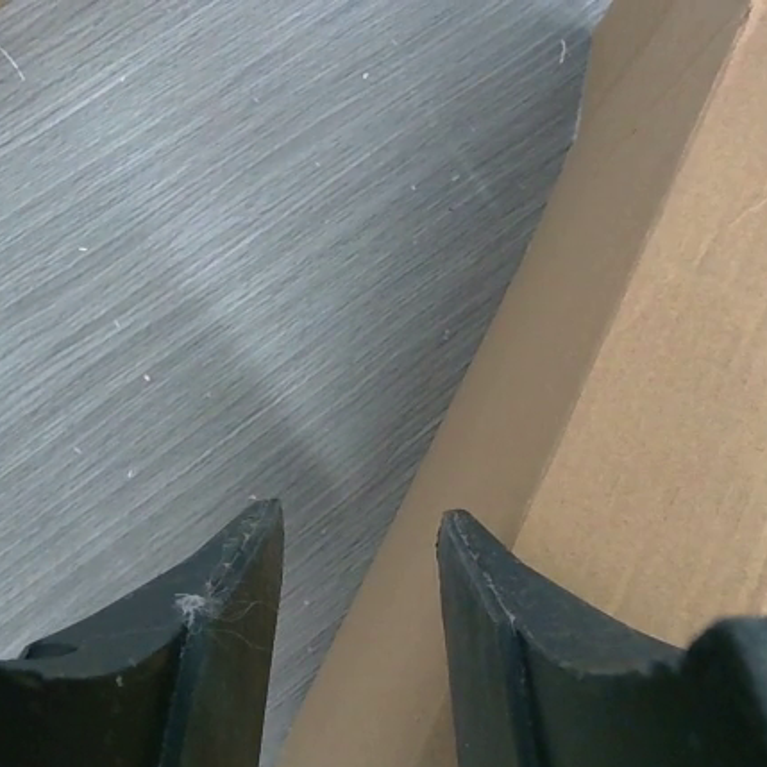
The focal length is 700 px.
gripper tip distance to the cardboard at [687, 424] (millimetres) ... 70
